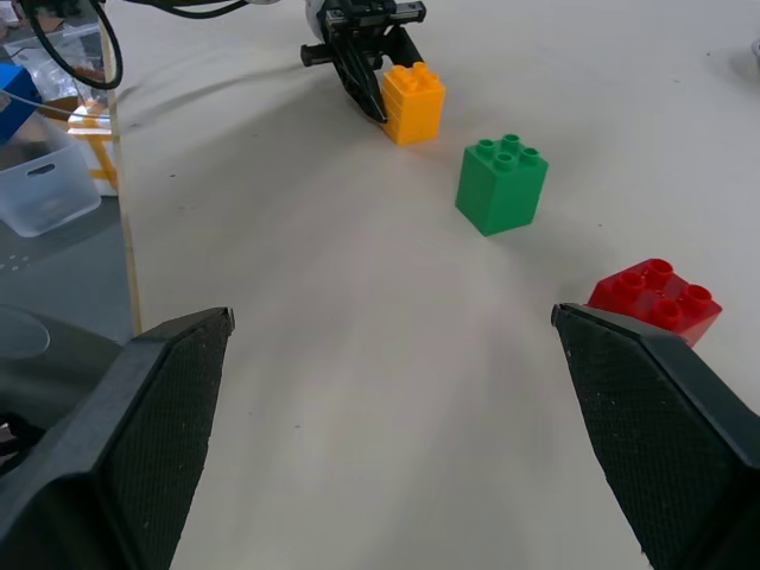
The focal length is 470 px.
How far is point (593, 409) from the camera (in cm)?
8.8
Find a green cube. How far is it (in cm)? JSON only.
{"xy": [501, 183], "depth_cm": 22.6}
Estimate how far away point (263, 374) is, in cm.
18.0
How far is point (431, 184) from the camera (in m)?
0.27
